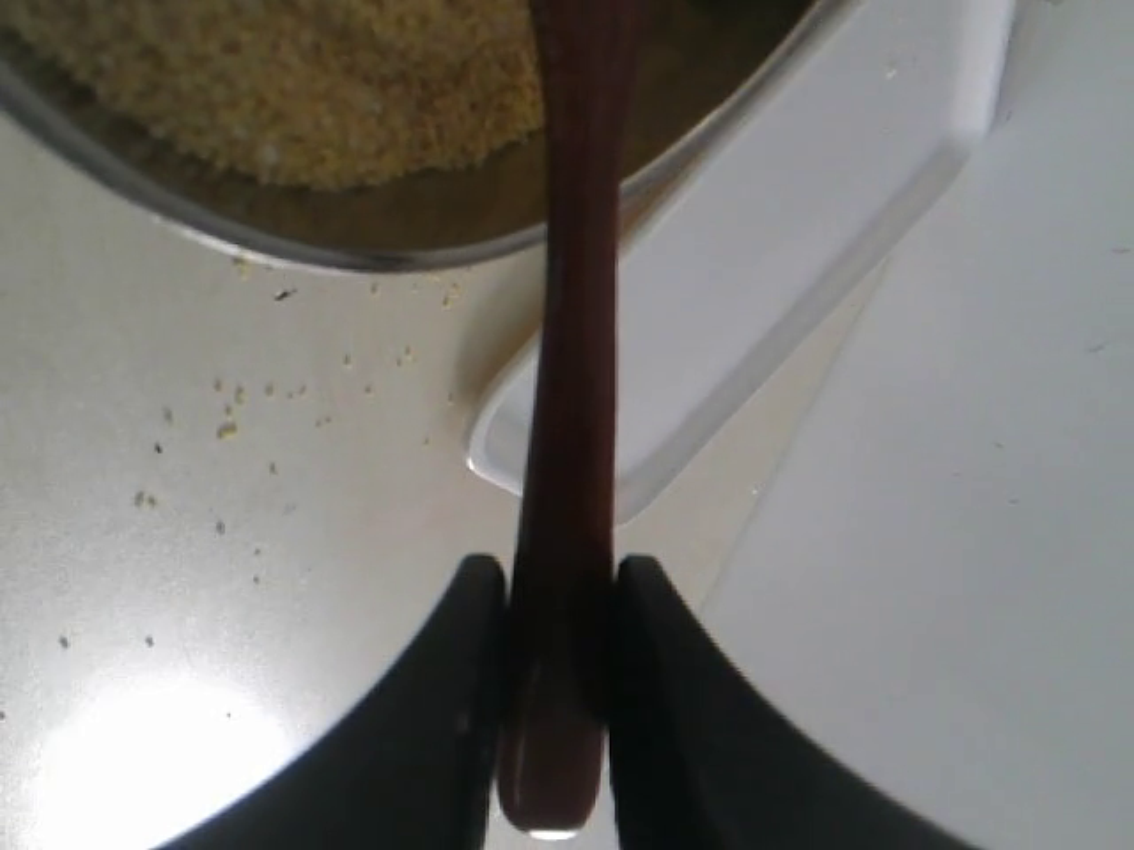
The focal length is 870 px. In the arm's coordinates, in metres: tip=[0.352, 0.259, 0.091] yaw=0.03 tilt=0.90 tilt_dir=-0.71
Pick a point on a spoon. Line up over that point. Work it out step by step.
Spoon: at (585, 36)
Going straight down, the gripper lands at: (195, 242)
Error right in the picture ≈ 0.034 m
Error up in the picture ≈ 0.059 m
Picture right, in the arm's axes = (cos(yaw), sin(yaw)) = (cos(0.03), sin(0.03)) = (1.000, 0.030)
Picture up, in the arm's axes = (-sin(yaw), cos(yaw)) = (-0.030, 1.000)
Move = error right × picture right + error up × picture up = 0.034 × (1.000, 0.030) + 0.059 × (-0.030, 1.000) = (0.032, 0.060) m
Goal = tip + move = (0.352, 0.259) + (0.032, 0.060) = (0.384, 0.319) m
Distance to move = √(0.032² + 0.060²) = 0.068 m
Lined up before moving (within 0.02 m)? 0.068 ≥ 0.02, so no
